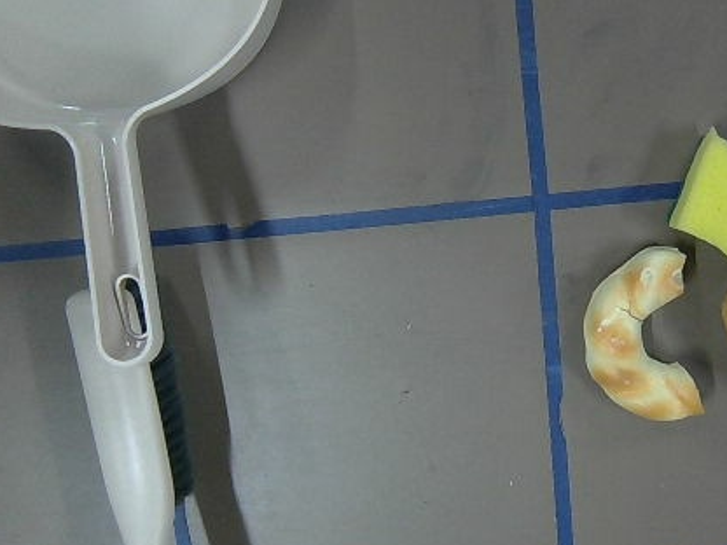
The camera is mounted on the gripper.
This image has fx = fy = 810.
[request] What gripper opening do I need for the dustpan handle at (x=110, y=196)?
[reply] 0.030 metres.
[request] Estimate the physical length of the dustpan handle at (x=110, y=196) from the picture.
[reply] 0.126 metres.
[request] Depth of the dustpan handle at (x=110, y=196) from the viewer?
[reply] 0.415 metres.
